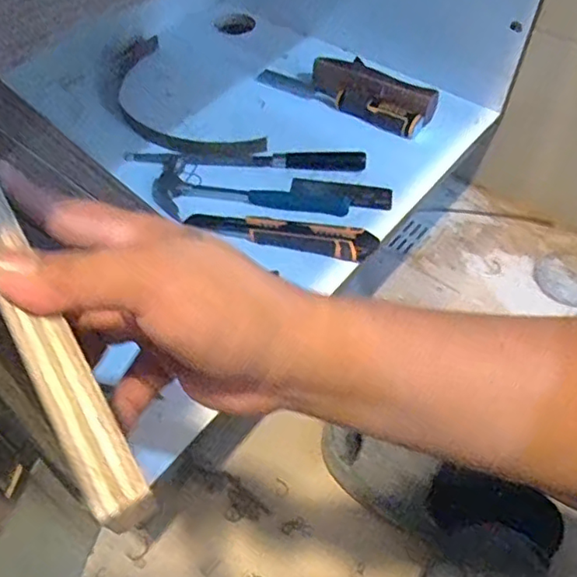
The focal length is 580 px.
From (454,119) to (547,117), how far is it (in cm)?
15.6

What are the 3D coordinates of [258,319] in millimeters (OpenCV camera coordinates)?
(-12, 12, 225)

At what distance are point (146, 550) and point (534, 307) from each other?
0.64 m

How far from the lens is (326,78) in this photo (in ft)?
2.97

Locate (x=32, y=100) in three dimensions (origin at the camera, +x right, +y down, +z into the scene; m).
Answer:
(-0.381, -0.279, 0.868)

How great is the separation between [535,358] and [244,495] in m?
0.51

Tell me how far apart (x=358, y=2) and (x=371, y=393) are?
3.148ft

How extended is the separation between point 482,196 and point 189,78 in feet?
1.82

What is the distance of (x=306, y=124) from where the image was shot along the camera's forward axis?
0.88m

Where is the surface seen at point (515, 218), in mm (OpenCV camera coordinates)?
(379, -117, 974)

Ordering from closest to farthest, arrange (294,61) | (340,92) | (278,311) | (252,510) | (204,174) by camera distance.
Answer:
1. (278,311)
2. (252,510)
3. (204,174)
4. (340,92)
5. (294,61)

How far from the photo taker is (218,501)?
0.68 metres

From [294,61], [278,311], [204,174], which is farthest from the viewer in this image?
[294,61]

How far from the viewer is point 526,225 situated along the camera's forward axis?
0.97 m

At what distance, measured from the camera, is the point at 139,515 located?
26.33 inches

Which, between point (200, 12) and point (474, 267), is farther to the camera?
point (200, 12)

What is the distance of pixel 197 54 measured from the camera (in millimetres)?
1059

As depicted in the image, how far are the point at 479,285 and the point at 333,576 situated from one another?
484 mm

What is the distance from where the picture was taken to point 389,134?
86.4 centimetres

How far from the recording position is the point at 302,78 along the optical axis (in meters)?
0.93

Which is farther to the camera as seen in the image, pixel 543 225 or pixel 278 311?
pixel 543 225

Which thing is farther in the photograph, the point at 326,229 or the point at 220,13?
the point at 220,13

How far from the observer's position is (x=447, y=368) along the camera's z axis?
0.791 ft
